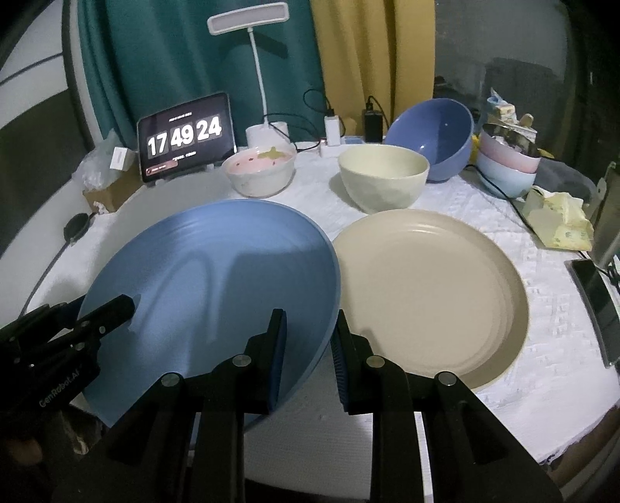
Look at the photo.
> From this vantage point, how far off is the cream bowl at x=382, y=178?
Looks like 23.7 centimetres.
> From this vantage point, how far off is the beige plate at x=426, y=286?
Looks like 20.0 centimetres.
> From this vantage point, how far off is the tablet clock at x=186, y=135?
Looks like 44.7 centimetres.
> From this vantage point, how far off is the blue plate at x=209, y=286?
Looks like 16.9 centimetres.
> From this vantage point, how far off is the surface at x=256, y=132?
Looks like 44.6 centimetres.
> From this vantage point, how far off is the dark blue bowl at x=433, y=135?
Looks like 36.4 centimetres.
